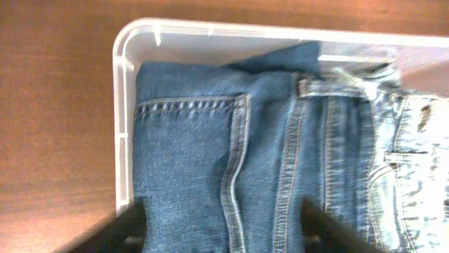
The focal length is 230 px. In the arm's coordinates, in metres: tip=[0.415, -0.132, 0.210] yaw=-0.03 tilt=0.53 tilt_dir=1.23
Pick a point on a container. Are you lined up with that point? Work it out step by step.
Container: at (153, 39)
Going straight down, the gripper lands at: (203, 172)
Gap right in the image: about -0.042 m
Gap up in the image: about 0.108 m
Image right, in the arm's axes = (cos(yaw), sin(yaw)) = (cos(-0.03), sin(-0.03)) = (1.000, -0.030)
Image up, in the arm's axes = (-sin(yaw), cos(yaw)) = (0.030, 1.000)
Move = gap right * image right + gap up * image up = -0.042 * (1.000, -0.030) + 0.108 * (0.030, 1.000) = (-0.039, 0.109) m
Target = tip + move = (0.415, -0.132) + (-0.039, 0.109) = (0.376, -0.023) m
Distance to move = sqrt((-0.039)^2 + 0.109^2) = 0.116 m
Lined up (within 0.02 m)? 0.116 >= 0.02, so no
